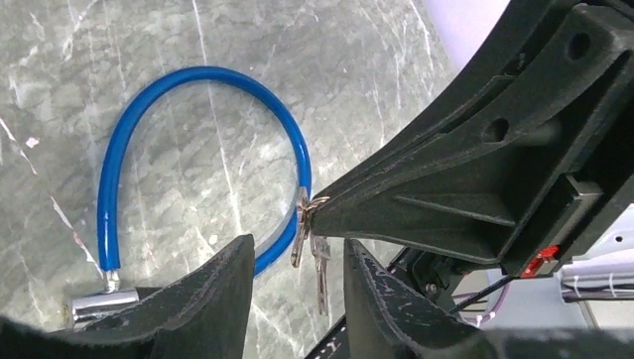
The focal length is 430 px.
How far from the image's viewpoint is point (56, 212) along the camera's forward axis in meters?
0.277

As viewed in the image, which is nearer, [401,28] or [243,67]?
[243,67]

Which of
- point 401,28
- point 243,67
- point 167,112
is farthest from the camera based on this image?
point 401,28

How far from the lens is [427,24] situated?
0.670 metres

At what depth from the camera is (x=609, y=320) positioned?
0.873 metres

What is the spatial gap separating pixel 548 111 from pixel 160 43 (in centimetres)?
31.8

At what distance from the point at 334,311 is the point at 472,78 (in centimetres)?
30.3

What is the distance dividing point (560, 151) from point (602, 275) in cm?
73.3

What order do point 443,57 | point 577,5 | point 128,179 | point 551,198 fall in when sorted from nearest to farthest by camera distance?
point 577,5, point 551,198, point 128,179, point 443,57

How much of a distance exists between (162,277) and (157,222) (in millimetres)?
41

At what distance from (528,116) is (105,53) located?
30.7 centimetres

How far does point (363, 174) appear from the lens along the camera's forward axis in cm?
16.8

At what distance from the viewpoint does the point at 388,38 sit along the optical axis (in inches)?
23.19

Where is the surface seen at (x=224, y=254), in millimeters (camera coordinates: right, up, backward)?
(-26, -21, -121)

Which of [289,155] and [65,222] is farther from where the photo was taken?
[289,155]

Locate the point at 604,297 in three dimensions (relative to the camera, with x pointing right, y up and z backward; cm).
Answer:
(49.0, -20.0, -71.6)

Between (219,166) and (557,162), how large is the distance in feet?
0.908

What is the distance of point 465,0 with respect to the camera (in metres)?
0.688

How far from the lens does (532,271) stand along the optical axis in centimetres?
17.1

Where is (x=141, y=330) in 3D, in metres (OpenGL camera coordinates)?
(-0.030, -0.025, -0.071)

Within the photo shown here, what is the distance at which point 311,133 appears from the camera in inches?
17.63

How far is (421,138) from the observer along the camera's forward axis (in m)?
0.161

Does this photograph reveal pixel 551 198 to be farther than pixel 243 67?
No
